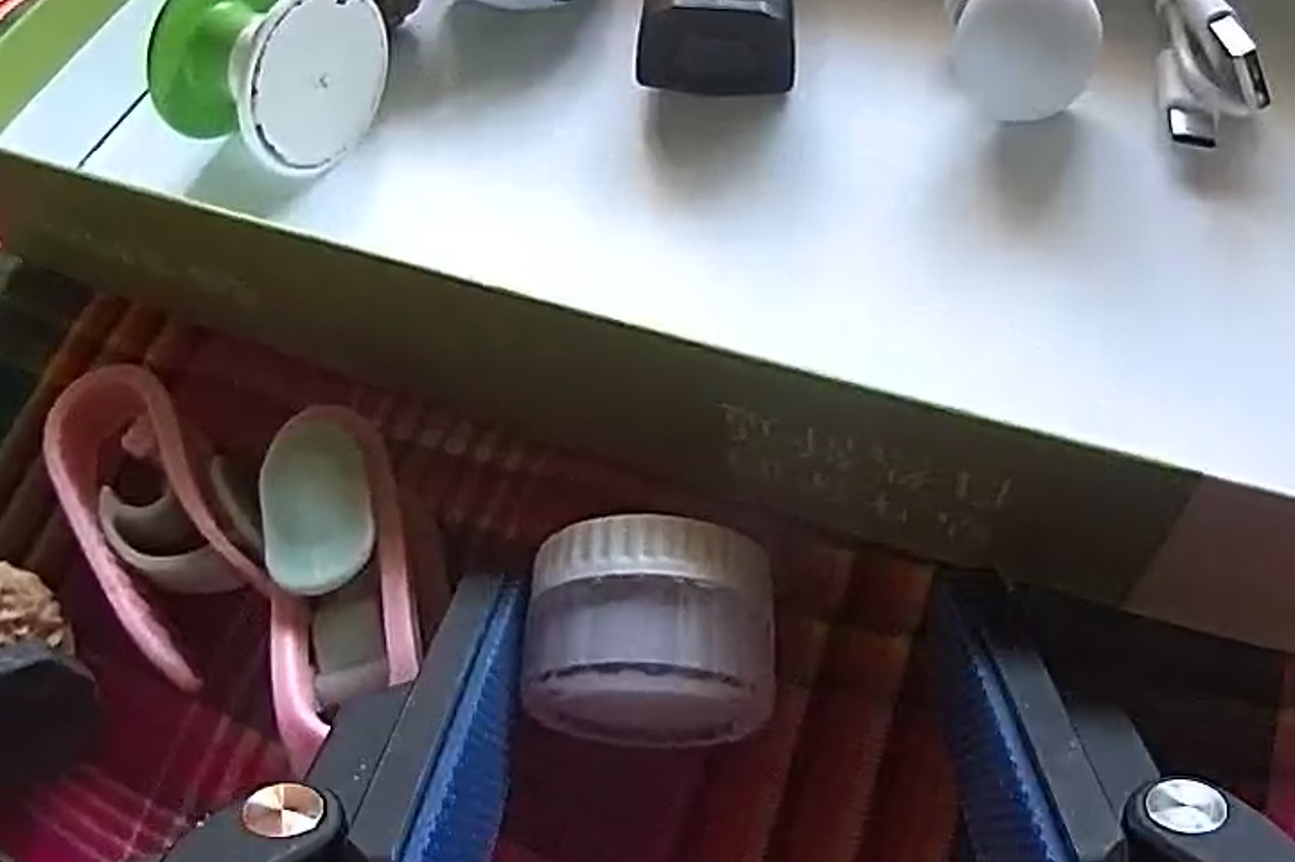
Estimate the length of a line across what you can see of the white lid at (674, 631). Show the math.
Physical size ≈ 2.6 cm
Edge pixels: (525, 631), (775, 631)
Size in the image = 775 − 525 = 250 px
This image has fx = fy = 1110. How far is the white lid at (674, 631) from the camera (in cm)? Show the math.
Depth = focal length × physical size ÷ size in the image = 1110 × 2.6 ÷ 250 = 11.5 cm
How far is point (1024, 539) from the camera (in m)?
0.118
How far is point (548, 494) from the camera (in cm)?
14.4
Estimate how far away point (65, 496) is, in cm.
13.0
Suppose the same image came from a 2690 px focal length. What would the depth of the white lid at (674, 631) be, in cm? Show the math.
Depth = focal length × physical size ÷ size in the image = 2690 × 2.6 ÷ 250 = 28.0 cm
